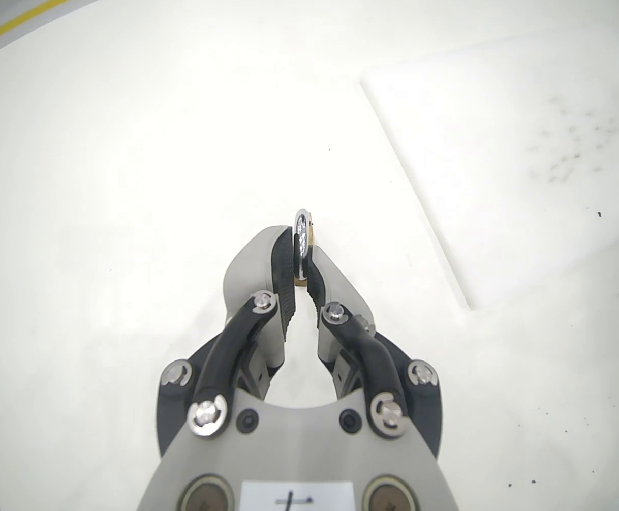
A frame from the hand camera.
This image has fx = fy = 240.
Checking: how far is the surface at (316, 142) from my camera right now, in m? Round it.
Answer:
~0.18 m
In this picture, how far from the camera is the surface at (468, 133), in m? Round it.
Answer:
~0.19 m
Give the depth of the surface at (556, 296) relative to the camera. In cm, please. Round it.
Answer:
~18 cm
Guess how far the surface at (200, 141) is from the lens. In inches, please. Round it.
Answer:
~7 in
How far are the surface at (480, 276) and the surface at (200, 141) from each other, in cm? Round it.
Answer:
~23 cm
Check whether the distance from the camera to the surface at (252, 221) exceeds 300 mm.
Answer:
no
